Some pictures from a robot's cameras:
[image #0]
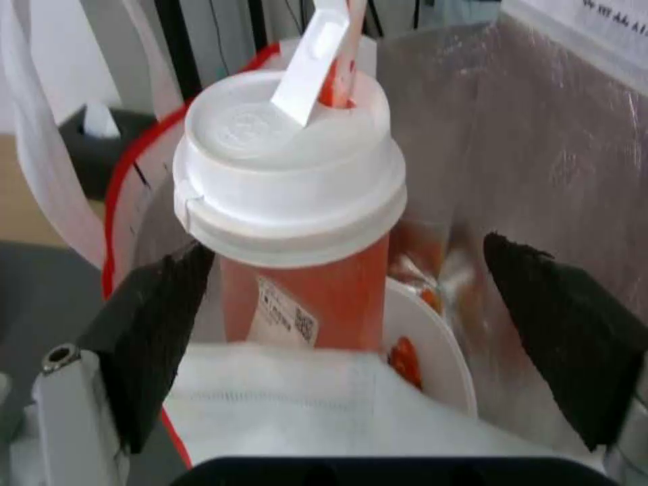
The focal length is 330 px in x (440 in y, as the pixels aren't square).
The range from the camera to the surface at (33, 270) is 0.585 metres.
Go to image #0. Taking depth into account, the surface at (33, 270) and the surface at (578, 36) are 0.802 metres apart.
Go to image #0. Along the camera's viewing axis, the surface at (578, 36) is 0.222 metres out.
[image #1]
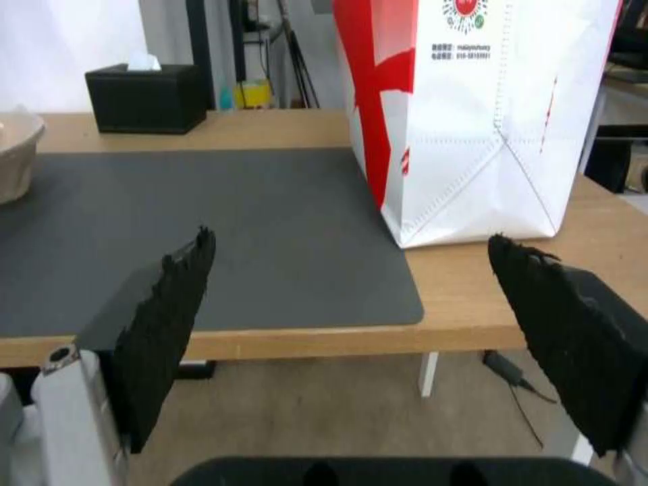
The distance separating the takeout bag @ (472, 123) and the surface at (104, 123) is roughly 0.739 metres.
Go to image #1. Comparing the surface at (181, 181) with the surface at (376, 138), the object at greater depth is the surface at (181, 181).
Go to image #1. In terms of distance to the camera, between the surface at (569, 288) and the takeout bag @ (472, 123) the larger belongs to the takeout bag @ (472, 123).
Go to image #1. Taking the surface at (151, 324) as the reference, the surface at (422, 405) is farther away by 1.145 metres.
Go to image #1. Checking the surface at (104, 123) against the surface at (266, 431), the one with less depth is the surface at (104, 123).
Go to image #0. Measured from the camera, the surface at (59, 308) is 0.532 metres away.
